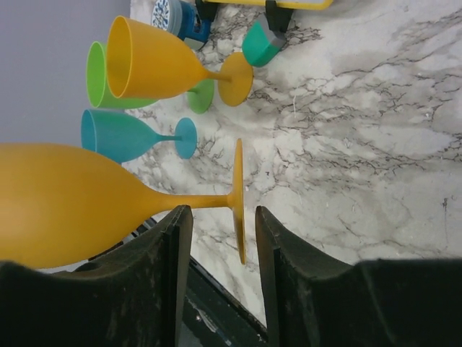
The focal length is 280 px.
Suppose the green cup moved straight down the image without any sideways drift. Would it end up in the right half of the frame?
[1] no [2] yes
1
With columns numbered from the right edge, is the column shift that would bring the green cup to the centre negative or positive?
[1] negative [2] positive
1
